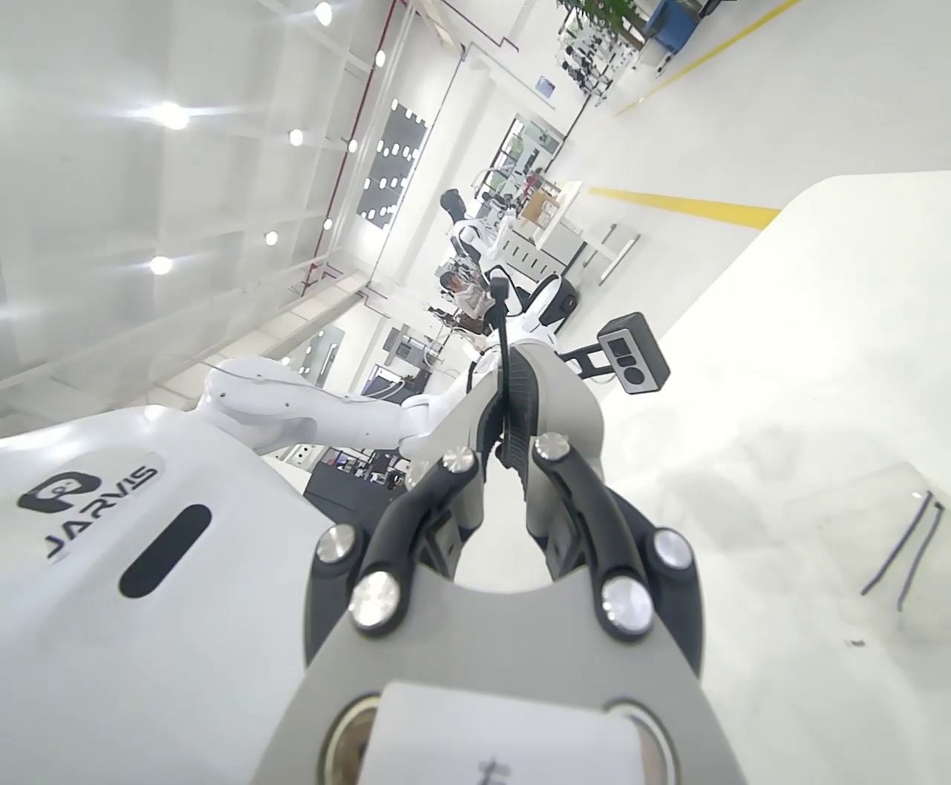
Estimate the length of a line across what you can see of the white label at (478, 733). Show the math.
Actual size ≈ 3.6 cm
Edges: (371, 733), (637, 733)
Size in the image = 637 − 371 = 266 px
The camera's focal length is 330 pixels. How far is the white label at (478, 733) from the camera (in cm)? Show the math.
Depth = focal length × actual size / size in the image = 330 × 3.6 / 266 = 4.5 cm
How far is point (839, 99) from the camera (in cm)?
148.2
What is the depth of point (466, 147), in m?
6.29
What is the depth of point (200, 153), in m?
4.02
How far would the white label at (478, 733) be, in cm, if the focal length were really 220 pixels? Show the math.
Depth = focal length × actual size / size in the image = 220 × 3.6 / 266 = 3.0 cm
